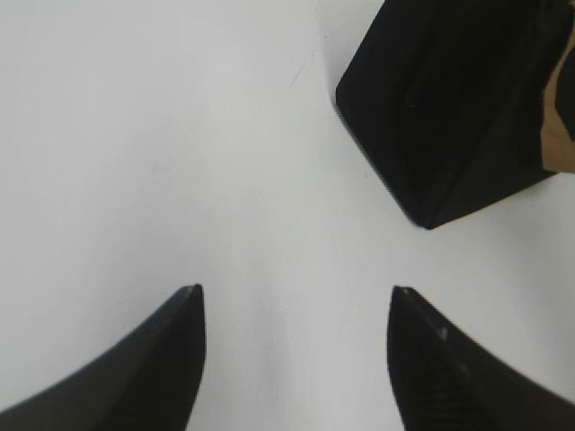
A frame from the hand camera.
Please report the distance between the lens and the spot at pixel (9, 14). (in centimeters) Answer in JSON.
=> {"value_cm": 43.6}
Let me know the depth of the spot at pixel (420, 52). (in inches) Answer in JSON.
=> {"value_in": 12.0}
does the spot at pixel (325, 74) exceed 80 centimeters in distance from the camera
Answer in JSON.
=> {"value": false}
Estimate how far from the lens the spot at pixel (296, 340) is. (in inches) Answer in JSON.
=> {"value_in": 12.9}
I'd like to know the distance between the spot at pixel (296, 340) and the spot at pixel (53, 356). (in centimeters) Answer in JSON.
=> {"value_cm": 17.2}
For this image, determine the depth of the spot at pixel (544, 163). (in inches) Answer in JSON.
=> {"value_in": 13.5}
